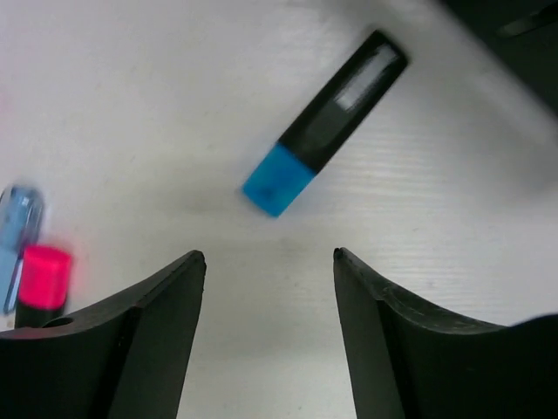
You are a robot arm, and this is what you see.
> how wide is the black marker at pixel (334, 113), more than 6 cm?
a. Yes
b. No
b
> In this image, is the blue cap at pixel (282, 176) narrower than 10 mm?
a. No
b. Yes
a
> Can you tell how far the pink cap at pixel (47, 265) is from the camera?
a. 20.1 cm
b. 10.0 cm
a
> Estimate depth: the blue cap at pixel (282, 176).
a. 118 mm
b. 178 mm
b
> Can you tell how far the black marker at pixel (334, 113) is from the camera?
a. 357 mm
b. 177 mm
b
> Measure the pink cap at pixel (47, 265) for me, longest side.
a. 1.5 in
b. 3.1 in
a
